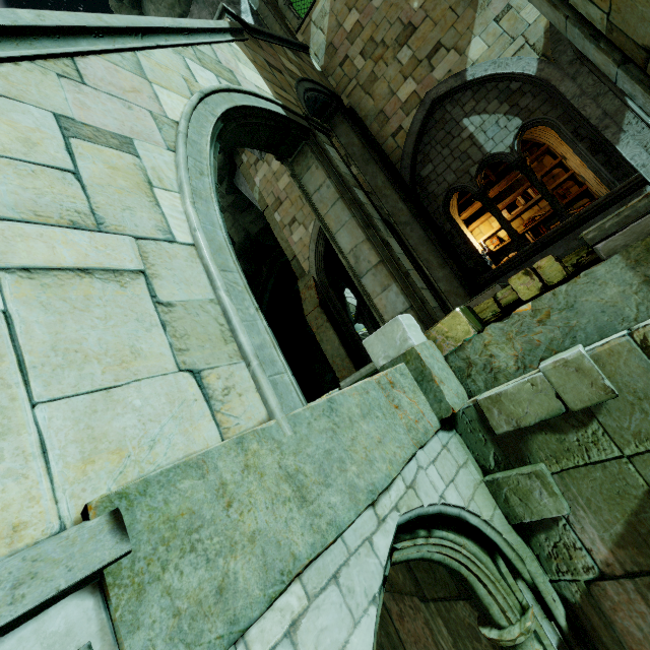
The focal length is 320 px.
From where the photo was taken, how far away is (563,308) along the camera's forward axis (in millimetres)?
3088

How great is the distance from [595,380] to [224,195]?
1840 centimetres

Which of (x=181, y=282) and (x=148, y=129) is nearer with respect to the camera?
(x=181, y=282)

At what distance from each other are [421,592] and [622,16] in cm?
695

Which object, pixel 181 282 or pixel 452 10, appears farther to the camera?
pixel 452 10

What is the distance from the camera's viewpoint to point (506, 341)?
3.41 m

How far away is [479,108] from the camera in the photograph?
7.89m

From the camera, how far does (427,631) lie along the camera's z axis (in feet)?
13.6

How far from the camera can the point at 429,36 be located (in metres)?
8.39

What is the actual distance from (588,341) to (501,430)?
1155 millimetres

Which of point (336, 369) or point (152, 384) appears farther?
point (336, 369)

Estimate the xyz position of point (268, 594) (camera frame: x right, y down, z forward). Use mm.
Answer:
(-260, 1244, 1499)

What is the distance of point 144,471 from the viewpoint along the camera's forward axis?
148cm

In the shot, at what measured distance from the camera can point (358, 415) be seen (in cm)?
255

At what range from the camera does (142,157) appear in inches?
103

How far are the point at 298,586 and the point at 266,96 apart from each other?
6.21 metres

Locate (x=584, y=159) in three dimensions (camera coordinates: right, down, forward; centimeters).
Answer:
(544, -346, 681)

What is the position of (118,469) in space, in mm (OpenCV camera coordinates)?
(-904, 633, 1421)

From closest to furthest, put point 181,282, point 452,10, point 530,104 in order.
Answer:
1. point 181,282
2. point 530,104
3. point 452,10

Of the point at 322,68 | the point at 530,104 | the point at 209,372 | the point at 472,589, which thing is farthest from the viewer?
the point at 322,68

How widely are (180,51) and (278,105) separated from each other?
1.75 m

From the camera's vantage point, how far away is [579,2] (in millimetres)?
3889

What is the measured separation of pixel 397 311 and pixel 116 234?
13.2 ft
